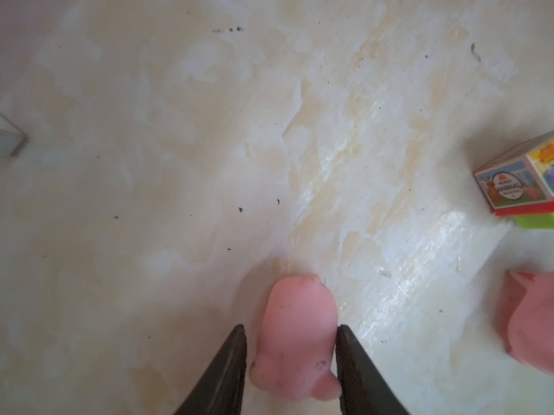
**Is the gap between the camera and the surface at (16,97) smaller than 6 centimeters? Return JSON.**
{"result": false}

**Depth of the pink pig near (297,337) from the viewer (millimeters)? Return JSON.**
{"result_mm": 84}

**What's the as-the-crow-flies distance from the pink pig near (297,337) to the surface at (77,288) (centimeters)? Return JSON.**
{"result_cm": 10.4}

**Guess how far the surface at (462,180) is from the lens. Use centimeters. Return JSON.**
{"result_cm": 10.7}

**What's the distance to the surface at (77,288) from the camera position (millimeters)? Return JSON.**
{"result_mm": 114}

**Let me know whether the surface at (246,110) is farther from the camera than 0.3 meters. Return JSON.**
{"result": false}

